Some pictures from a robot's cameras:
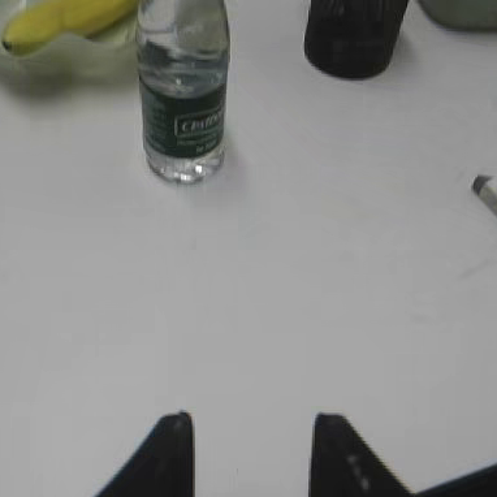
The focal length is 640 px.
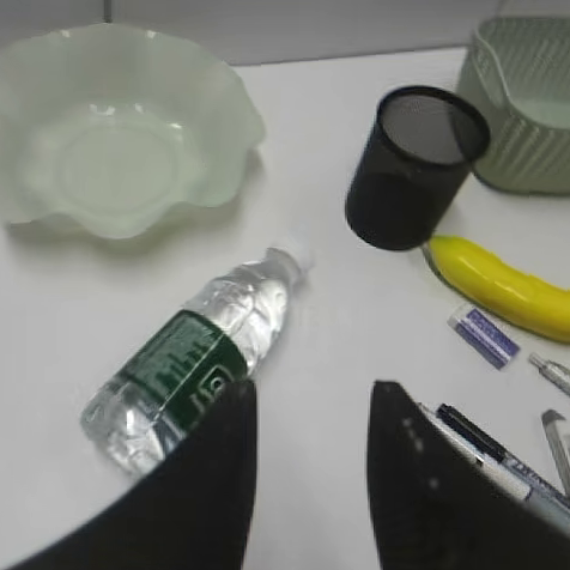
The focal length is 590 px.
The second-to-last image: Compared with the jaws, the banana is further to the left in the image.
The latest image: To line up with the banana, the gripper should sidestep right.
